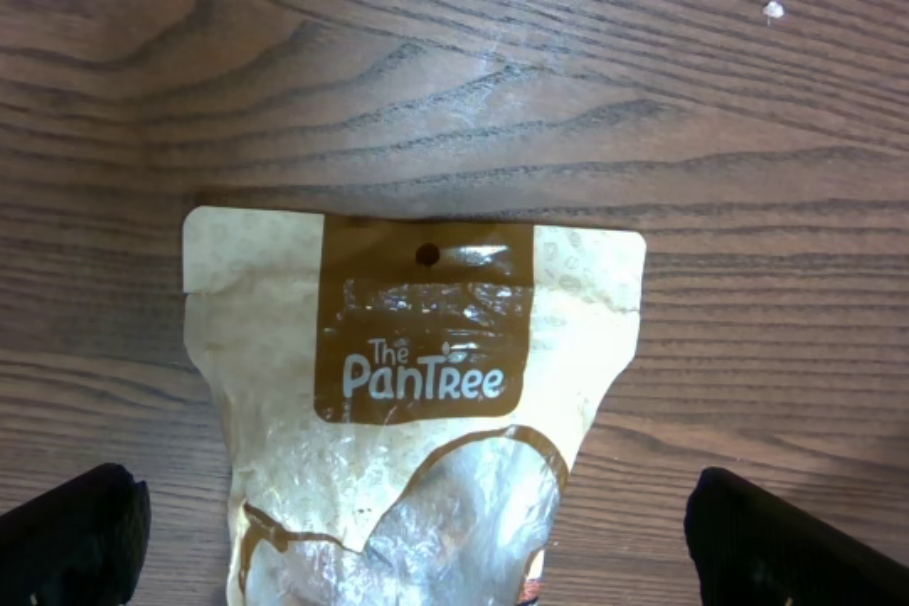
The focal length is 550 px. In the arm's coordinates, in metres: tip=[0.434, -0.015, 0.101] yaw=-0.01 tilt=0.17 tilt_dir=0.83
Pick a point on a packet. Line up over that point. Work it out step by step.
Packet: at (409, 347)
Going straight down, the gripper lands at: (366, 330)
Error right in the picture ≈ 0.014 m
Error up in the picture ≈ -0.006 m
Picture right, in the arm's axes = (cos(yaw), sin(yaw)) = (cos(-0.01), sin(-0.01)) = (1.000, -0.010)
Picture up, in the arm's axes = (-sin(yaw), cos(yaw)) = (0.010, 1.000)
Move = error right × picture right + error up × picture up = 0.014 × (1.000, -0.010) + (-0.006) × (0.010, 1.000) = (0.014, -0.006) m
Target = tip + move = (0.434, -0.015) + (0.014, -0.006) = (0.448, -0.021) m
Distance to move = √(0.014² + (-0.006)²) = 0.015 m
Already lined up (within 0.02 m)? 0.015 < 0.02, so yes
